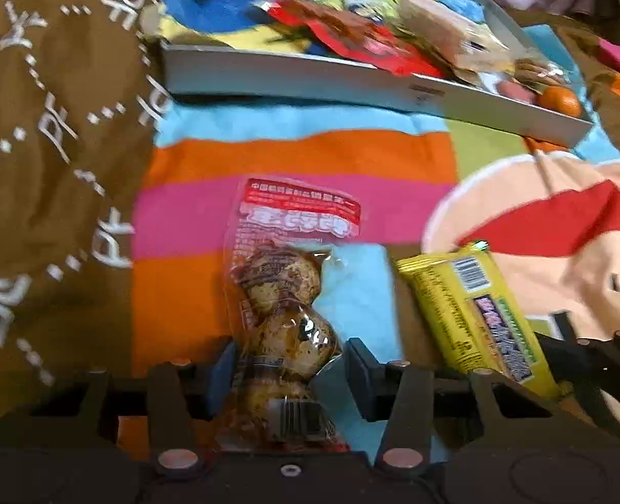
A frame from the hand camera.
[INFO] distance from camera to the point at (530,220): 251 millimetres
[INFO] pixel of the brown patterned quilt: (4,107)
